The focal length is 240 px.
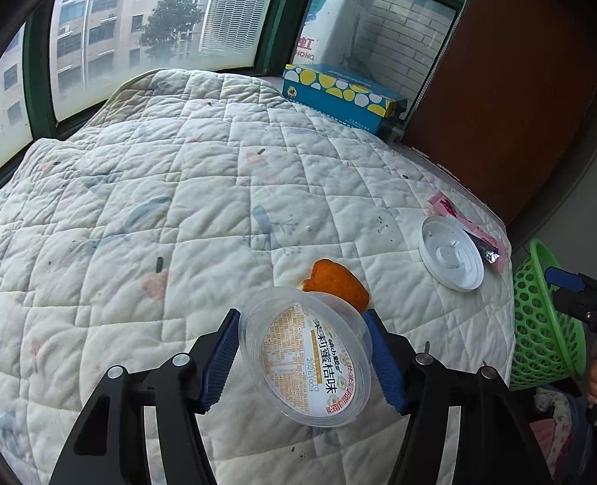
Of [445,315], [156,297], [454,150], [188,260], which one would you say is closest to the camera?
[156,297]

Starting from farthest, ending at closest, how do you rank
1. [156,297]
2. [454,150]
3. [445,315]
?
[454,150] > [445,315] > [156,297]

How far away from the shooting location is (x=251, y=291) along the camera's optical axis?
0.161 meters

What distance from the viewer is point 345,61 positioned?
2.547 feet

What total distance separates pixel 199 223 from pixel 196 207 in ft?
0.064

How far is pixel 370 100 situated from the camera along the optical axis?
34.1cm

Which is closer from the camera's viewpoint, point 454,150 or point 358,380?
point 358,380

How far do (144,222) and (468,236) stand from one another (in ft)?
1.121

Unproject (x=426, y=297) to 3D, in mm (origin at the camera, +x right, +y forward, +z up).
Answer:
(117, 193, -49)

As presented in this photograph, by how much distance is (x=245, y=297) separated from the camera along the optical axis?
15.6 cm

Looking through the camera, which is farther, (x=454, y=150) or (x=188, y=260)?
(x=454, y=150)

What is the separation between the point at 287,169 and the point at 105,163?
0.224 metres

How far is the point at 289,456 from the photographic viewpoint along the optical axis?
96mm

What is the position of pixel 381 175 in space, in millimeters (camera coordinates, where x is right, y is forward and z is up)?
(113, 304, 92)

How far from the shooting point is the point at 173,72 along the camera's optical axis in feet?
1.087

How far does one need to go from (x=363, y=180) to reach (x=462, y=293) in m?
0.180

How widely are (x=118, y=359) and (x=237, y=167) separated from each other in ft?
0.696

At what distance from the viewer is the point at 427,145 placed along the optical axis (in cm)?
40.4

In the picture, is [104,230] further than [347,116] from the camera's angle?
No

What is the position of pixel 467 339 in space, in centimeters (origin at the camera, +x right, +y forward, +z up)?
(16.1, 17.1, -9.0)

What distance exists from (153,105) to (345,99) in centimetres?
33.5

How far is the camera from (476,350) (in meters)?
0.165

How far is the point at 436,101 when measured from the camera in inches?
13.37
